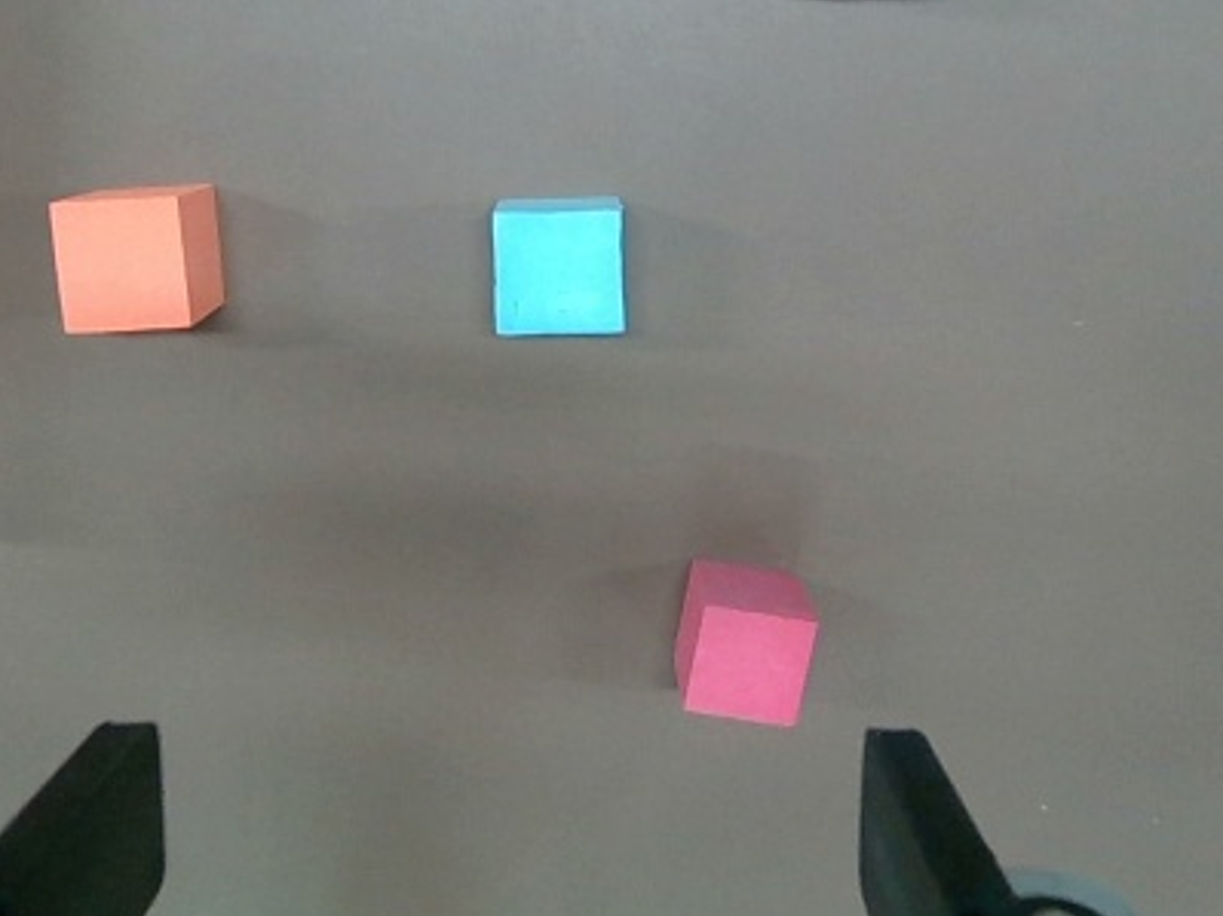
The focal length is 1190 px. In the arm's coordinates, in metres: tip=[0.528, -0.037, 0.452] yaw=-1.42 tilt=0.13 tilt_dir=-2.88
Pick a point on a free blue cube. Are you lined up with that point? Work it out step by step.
Free blue cube: at (559, 246)
Spot straight below the gripper: (556, 258)
Error right in the picture ~ 0.001 m
Error up in the picture ~ 0.005 m
Picture right, in the arm's axes = (cos(yaw), sin(yaw)) = (cos(-1.42), sin(-1.42)) = (0.150, -0.989)
Picture up, in the arm's axes = (-sin(yaw), cos(yaw)) = (0.989, 0.150)
Move = error right * picture right + error up * picture up = 0.001 * (0.150, -0.989) + 0.005 * (0.989, 0.150) = (0.005, 0.000) m
Goal = tip + move = (0.528, -0.037) + (0.005, 0.000) = (0.533, -0.037) m
Distance to move = sqrt(0.005**2 + 0.000**2) = 0.005 m
Lined up (within 0.02 m)? 0.005 < 0.02, so yes
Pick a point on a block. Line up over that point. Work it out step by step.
Block: at (136, 249)
Spot straight below the gripper: (556, 258)
Error right in the picture ~ -0.195 m
Error up in the picture ~ 0.009 m
Picture right, in the arm's axes = (cos(yaw), sin(yaw)) = (cos(-1.42), sin(-1.42)) = (0.150, -0.989)
Picture up, in the arm's axes = (-sin(yaw), cos(yaw)) = (0.989, 0.150)
Move = error right * picture right + error up * picture up = -0.195 * (0.150, -0.989) + 0.009 * (0.989, 0.150) = (-0.020, 0.194) m
Goal = tip + move = (0.528, -0.037) + (-0.020, 0.194) = (0.508, 0.157) m
Distance to move = sqrt((-0.020)**2 + 0.194**2) = 0.195 m
Already lined up (within 0.02 m)? 0.195 >= 0.02, so no
